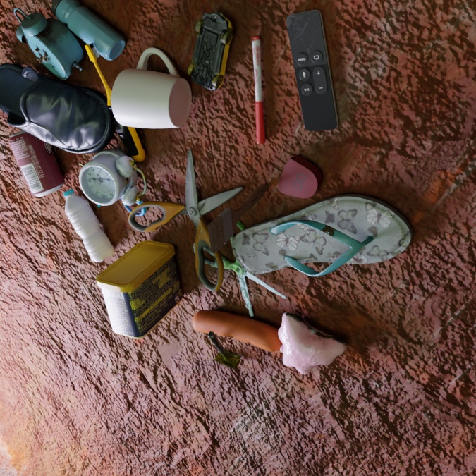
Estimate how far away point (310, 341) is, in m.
0.94
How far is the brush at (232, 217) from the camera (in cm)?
86.3
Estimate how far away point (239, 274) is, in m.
0.99
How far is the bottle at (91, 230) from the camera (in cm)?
113.8
